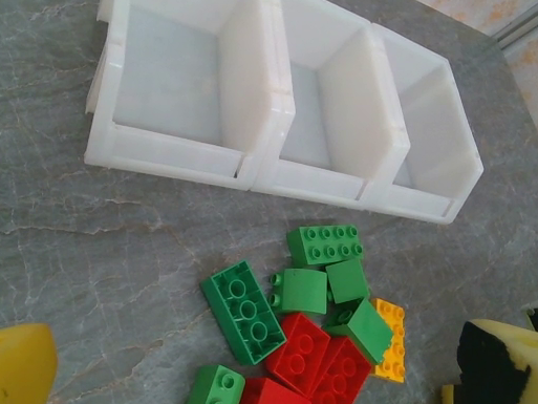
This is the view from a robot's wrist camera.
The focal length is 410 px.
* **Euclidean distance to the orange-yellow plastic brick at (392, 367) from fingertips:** 29.7 cm
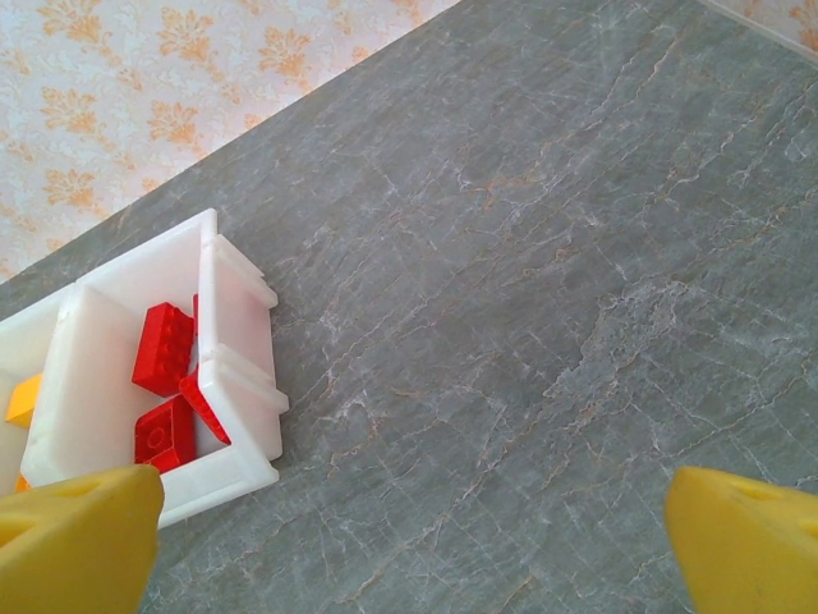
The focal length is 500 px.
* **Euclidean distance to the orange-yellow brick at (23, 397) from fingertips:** 42.3 cm
